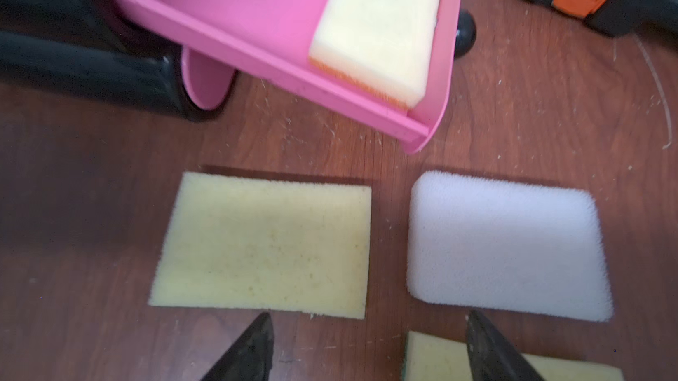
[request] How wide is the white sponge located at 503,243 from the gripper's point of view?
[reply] about 7.6 cm
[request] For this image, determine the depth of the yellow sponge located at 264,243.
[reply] about 16.5 cm
